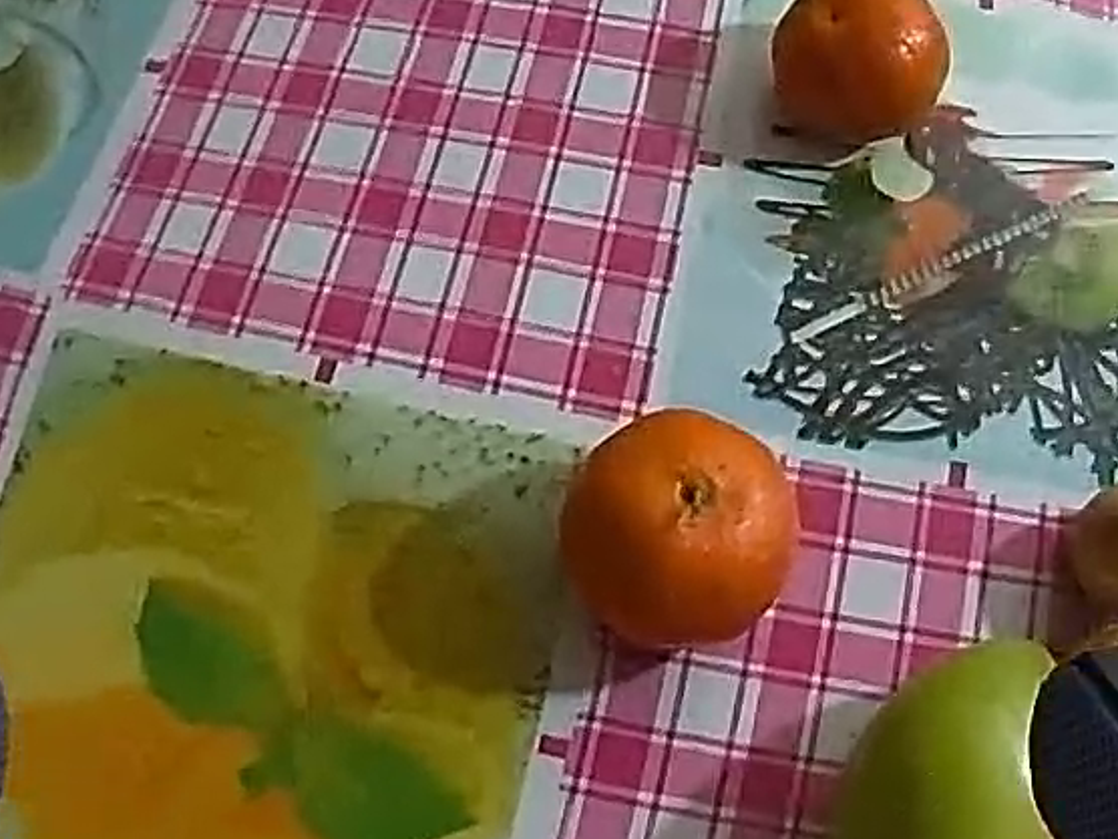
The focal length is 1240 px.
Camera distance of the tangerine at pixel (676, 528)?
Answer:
Measured from the camera, the tangerine at pixel (676, 528) is 19.1 centimeters away.
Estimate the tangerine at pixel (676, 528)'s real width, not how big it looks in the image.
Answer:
A gripper closing on the tangerine at pixel (676, 528) needs an opening of about 4.0 centimeters.
